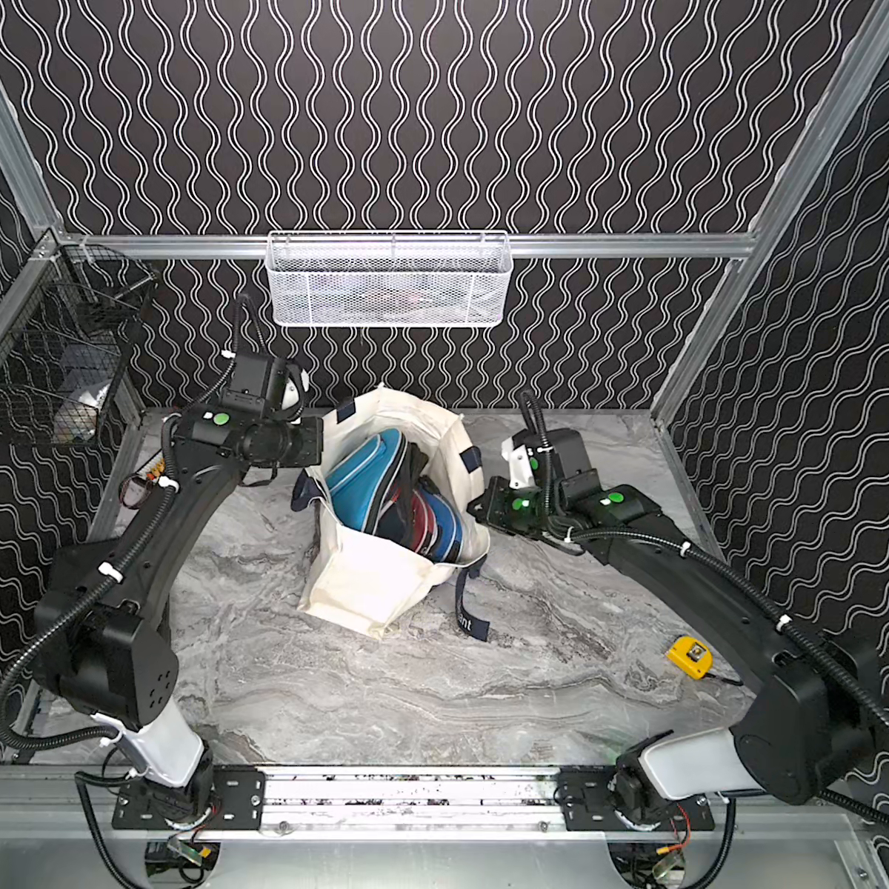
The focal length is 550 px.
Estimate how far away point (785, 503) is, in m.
0.886
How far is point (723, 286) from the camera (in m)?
1.016
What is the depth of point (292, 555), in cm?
100.7
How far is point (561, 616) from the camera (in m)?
0.936
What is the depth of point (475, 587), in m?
0.968
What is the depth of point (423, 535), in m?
0.848
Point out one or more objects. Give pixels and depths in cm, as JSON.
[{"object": "white wire mesh basket", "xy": [390, 277], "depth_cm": 129.6}]
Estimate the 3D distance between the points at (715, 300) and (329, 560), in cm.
87.5
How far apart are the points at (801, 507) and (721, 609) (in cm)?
51.4
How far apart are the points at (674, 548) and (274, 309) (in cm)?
69.5
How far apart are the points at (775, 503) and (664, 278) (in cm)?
43.9
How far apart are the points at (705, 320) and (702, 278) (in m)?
0.092
